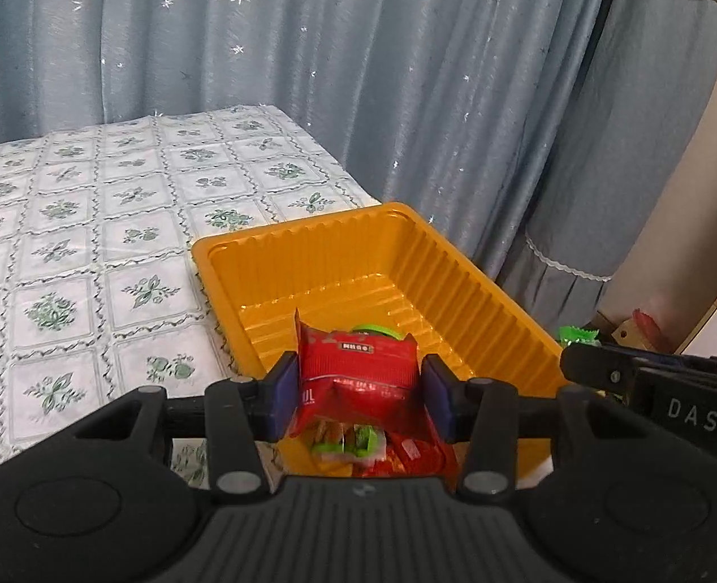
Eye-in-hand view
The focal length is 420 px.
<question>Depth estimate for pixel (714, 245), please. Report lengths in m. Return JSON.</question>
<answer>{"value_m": 1.050}</answer>
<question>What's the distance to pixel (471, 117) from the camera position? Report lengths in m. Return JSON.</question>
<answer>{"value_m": 1.142}</answer>
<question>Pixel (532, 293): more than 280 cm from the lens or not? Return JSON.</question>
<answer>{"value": false}</answer>
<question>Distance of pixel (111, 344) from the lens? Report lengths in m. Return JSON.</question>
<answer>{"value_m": 0.302}</answer>
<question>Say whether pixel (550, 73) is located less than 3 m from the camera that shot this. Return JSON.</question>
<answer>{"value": true}</answer>
